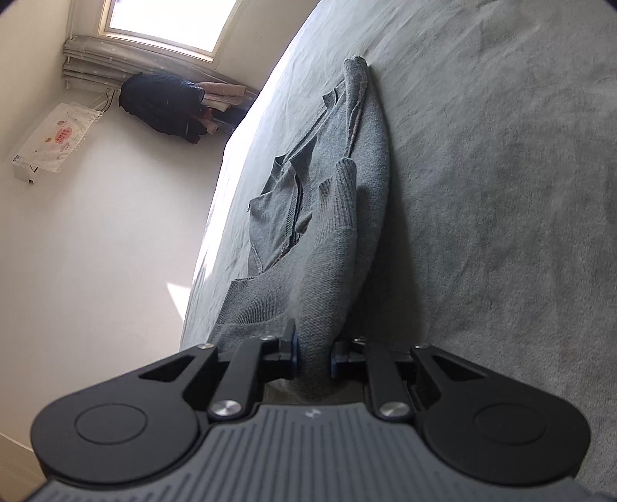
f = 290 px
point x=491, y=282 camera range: 4.8 in
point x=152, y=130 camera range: 85.2 in
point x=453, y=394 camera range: 2.2 in
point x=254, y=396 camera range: 2.4 in
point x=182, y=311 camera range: 68.6 in
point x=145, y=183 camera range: 76.9 in
